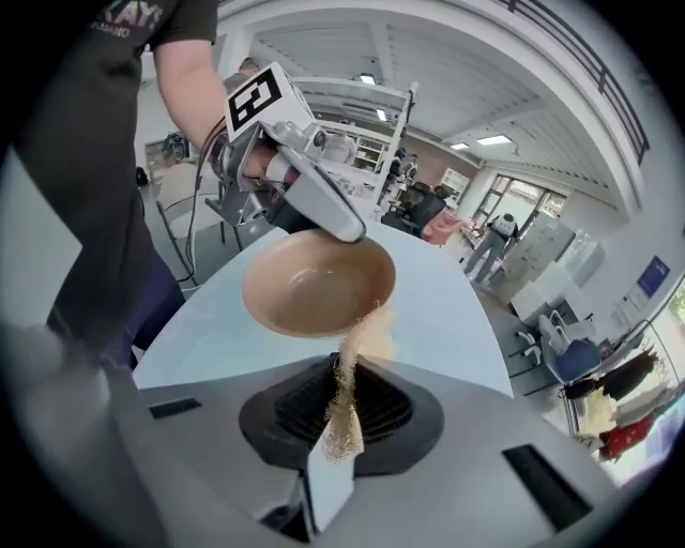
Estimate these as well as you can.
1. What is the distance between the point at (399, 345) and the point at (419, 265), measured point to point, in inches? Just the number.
11.5
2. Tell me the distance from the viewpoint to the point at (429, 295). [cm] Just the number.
38.2
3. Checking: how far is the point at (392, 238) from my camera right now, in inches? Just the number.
22.6
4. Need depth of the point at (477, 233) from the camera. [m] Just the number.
4.037
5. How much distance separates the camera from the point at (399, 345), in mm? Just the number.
262
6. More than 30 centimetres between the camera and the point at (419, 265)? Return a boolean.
True
